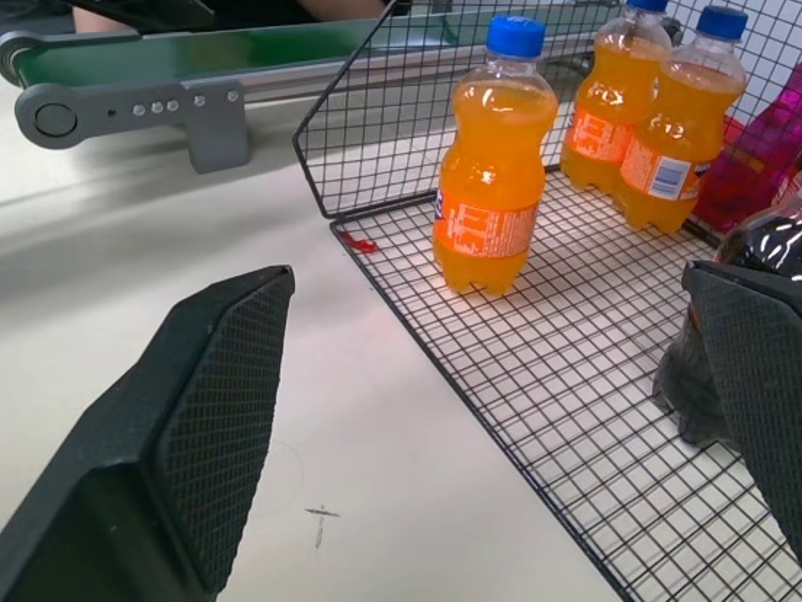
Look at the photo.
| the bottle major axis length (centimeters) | 16.1 |
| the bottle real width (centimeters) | 5.2 |
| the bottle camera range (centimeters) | 31.3 |
